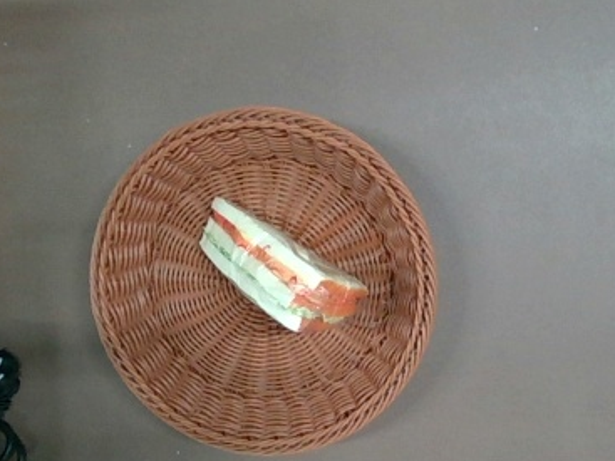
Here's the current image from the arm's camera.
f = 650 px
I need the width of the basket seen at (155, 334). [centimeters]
28.8 cm.
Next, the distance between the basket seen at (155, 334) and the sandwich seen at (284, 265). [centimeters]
16.8 cm.
